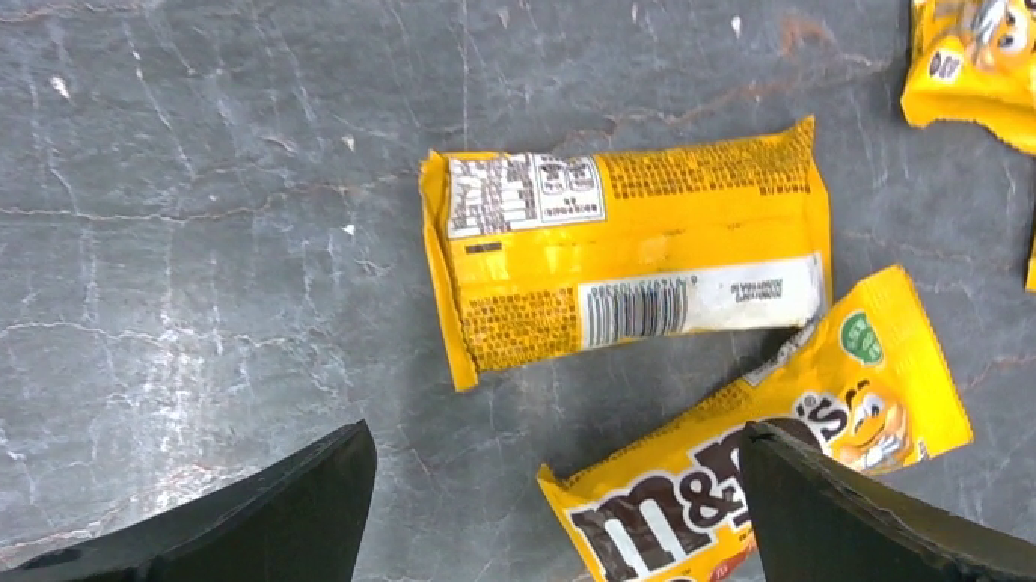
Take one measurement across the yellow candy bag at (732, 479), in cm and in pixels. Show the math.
Real size ≈ 12.0 cm
Edge pixels: (587, 564), (943, 358)
Apparent size = √((943 - 587)² + (564 - 358)²) = 411 px
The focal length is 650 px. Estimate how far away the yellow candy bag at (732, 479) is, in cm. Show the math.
Depth = focal length · real size / apparent size = 650 · 12.0 / 411 = 19.0 cm
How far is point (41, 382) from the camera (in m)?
0.17
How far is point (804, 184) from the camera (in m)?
0.19
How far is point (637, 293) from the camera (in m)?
0.18
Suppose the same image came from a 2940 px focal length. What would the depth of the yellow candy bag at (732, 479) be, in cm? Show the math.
Depth = focal length · real size / apparent size = 2940 · 12.0 / 411 = 85.8 cm
